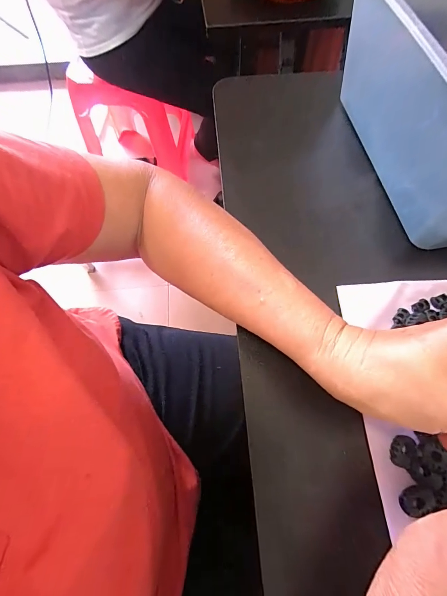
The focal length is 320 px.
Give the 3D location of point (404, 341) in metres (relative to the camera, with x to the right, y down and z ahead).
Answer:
(0.104, 0.024, 0.181)

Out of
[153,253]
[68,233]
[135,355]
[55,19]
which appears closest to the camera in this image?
[68,233]

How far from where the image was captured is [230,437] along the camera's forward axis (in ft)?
1.220

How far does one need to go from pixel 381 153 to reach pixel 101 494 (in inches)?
15.02

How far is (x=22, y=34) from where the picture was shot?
165.1cm

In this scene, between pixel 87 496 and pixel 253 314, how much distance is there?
5.96 inches

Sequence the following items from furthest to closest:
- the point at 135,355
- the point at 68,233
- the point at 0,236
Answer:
1. the point at 135,355
2. the point at 68,233
3. the point at 0,236

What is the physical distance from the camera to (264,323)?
0.225 meters

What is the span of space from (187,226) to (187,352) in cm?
19.4

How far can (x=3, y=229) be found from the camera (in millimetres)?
177

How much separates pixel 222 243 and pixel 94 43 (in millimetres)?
817

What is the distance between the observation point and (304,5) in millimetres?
464

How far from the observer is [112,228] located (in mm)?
251

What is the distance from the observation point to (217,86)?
16.51 inches

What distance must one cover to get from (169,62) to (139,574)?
2.905ft

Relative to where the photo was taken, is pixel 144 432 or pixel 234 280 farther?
pixel 144 432

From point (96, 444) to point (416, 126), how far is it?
0.349 meters

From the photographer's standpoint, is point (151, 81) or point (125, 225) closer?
point (125, 225)

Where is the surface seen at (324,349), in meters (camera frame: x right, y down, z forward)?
(0.064, 0.032, 0.202)

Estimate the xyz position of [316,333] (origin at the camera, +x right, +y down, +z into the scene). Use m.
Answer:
(0.061, 0.022, 0.206)

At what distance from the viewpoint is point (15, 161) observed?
0.181 meters

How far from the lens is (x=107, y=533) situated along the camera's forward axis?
0.209 meters

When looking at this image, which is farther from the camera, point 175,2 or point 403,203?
point 175,2
